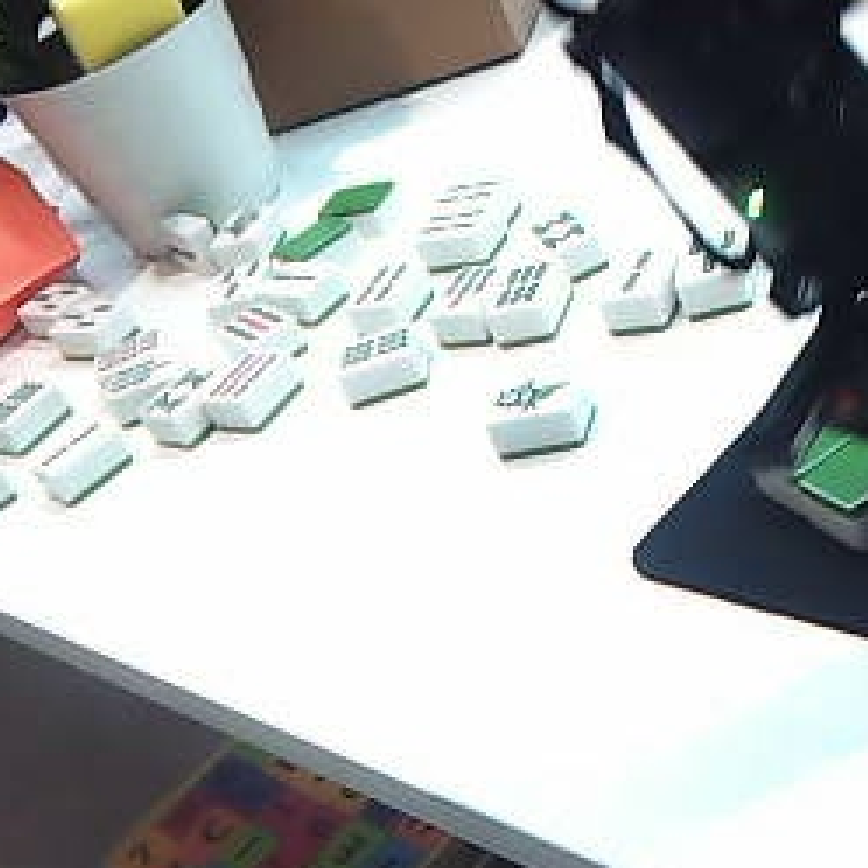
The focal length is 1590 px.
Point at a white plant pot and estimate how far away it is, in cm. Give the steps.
Pixel: (159, 134)
Endpoints: (74, 181), (251, 90)
Span in the image = √((251 - 74)² + (181 - 90)²) = 199 px
Actual span ≈ 13.4 cm
Depth = focal length × actual span / span in the image = 1590 × 13.4 / 199 = 107.1 cm
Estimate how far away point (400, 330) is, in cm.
81.8
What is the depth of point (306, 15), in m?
1.143
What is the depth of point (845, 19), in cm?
44.1
